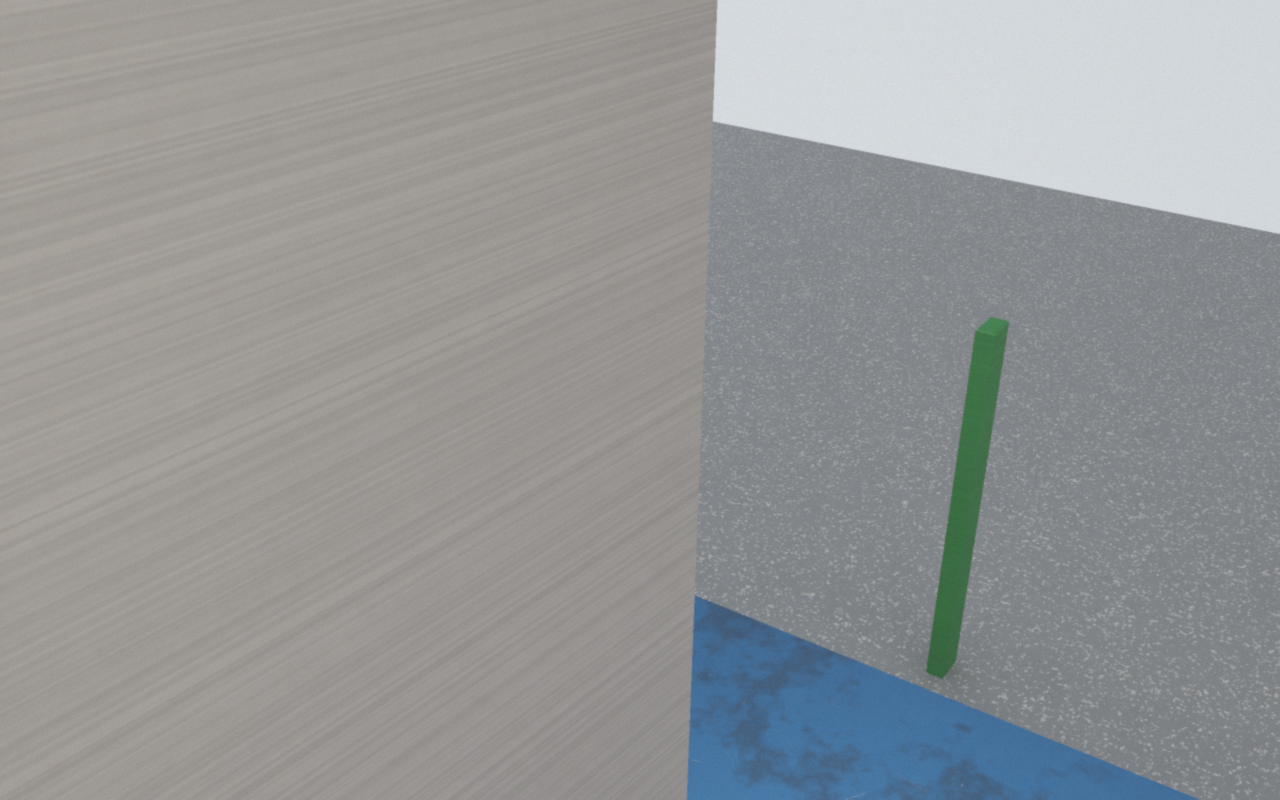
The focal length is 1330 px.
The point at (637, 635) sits 14.3 inches from the camera.
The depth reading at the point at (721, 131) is 204.5 inches.
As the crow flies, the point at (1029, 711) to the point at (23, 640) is 87.8 inches.
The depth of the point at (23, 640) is 8.4 inches.
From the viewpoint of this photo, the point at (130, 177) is 8.0 inches away.
